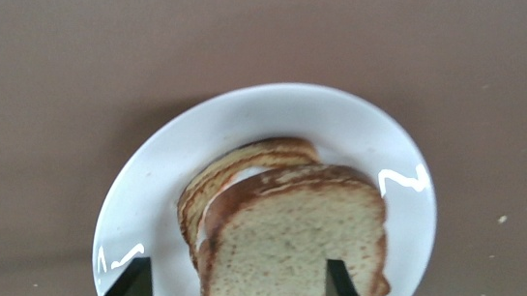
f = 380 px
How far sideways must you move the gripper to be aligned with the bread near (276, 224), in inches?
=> Right by 0.6 inches
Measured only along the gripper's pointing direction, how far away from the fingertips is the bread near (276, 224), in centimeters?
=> 2.5 centimeters
